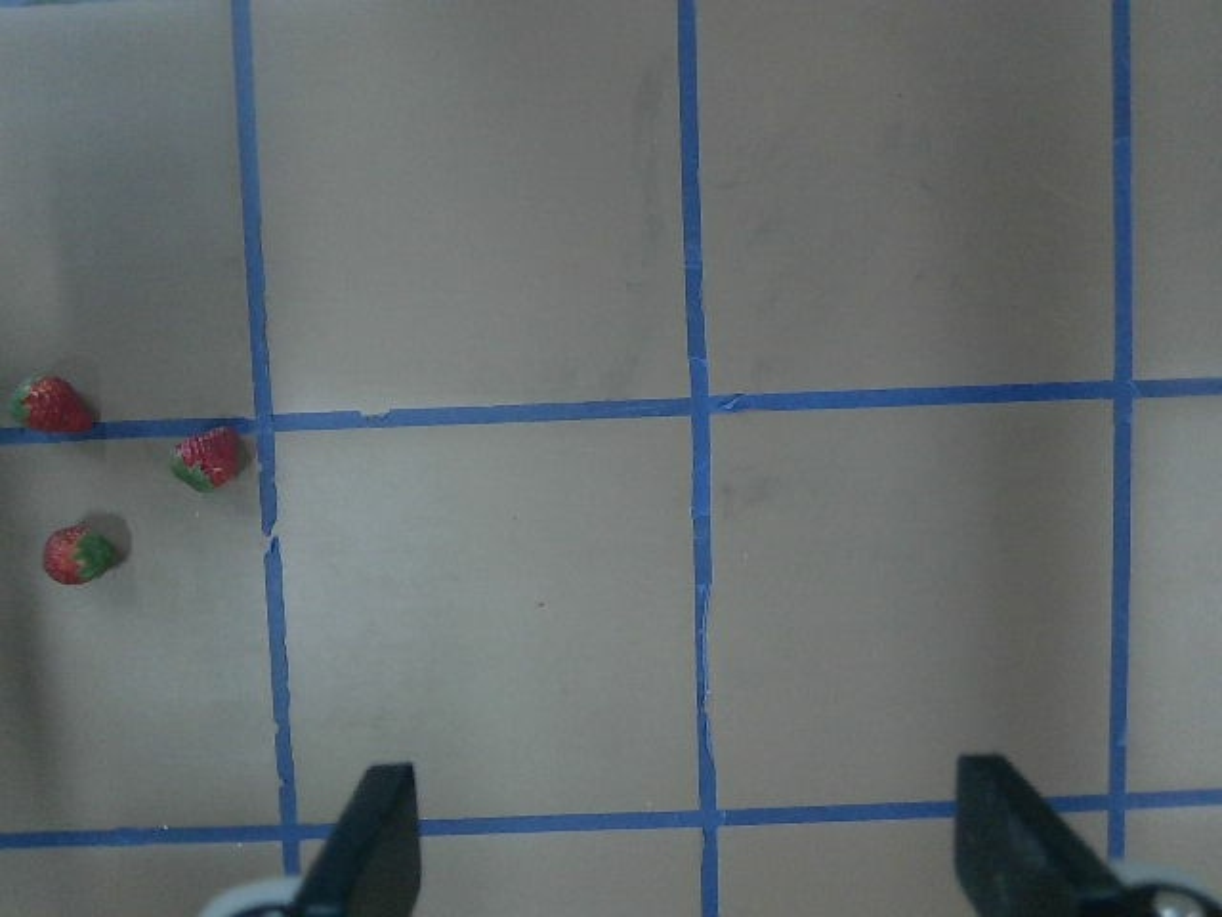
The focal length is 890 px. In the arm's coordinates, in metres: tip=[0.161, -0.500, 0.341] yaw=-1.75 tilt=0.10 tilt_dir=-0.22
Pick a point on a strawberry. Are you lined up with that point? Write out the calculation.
Strawberry: pixel (48, 405)
Where the gripper would land: (640, 558)
Offset right in the picture ≈ -0.311 m
Offset up in the picture ≈ 0.092 m
Picture right, in the arm's axes = (cos(yaw), sin(yaw)) = (cos(-1.75), sin(-1.75)) = (-0.178, -0.984)
Picture up, in the arm's axes = (-sin(yaw), cos(yaw)) = (0.984, -0.178)
Move = offset right × picture right + offset up × picture up = -0.311 × (-0.178, -0.984) + 0.092 × (0.984, -0.178) = (0.146, 0.290) m
Target = tip + move = (0.161, -0.500) + (0.146, 0.290) = (0.307, -0.210) m
Distance to move = √(0.146² + 0.290²) = 0.325 m
Lined up (within 0.02 m)? 0.325 ≥ 0.02, so no
